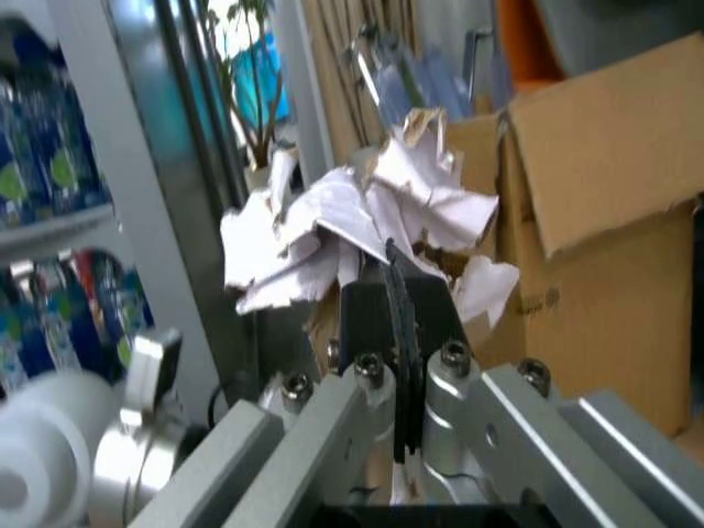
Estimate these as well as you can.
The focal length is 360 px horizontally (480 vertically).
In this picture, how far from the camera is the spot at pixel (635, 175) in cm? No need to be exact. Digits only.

50

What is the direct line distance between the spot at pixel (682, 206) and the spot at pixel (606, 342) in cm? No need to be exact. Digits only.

21

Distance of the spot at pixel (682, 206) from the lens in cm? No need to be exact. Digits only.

58

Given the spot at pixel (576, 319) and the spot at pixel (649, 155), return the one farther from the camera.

spot at pixel (576, 319)

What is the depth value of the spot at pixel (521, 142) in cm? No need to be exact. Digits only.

49

